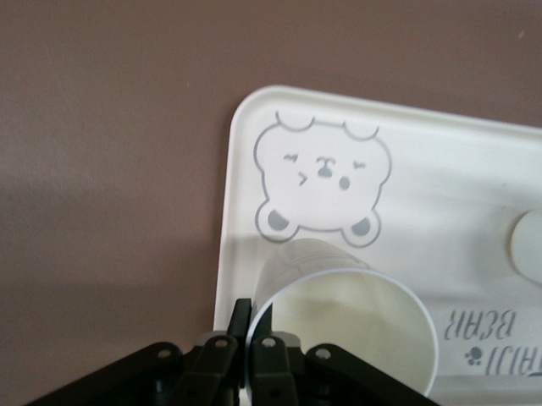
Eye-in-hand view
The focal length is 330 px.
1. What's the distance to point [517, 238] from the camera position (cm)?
around 26.0 centimetres
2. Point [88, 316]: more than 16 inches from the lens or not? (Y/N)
N
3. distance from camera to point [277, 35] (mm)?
around 229 millimetres
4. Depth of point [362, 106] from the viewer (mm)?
around 230 millimetres
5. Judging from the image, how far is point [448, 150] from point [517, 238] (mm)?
around 92 millimetres
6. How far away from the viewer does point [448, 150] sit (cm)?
around 25.1 centimetres
